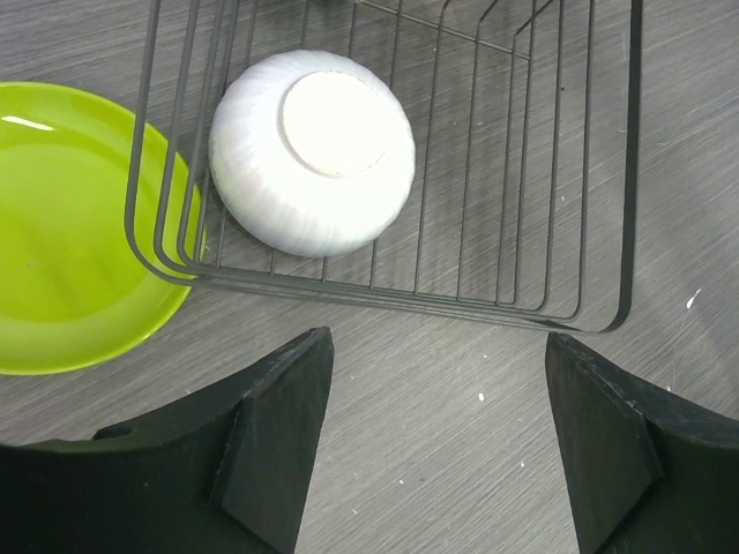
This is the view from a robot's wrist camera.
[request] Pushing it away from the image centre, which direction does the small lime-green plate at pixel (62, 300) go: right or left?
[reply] left
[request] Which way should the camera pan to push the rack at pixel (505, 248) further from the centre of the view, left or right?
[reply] left
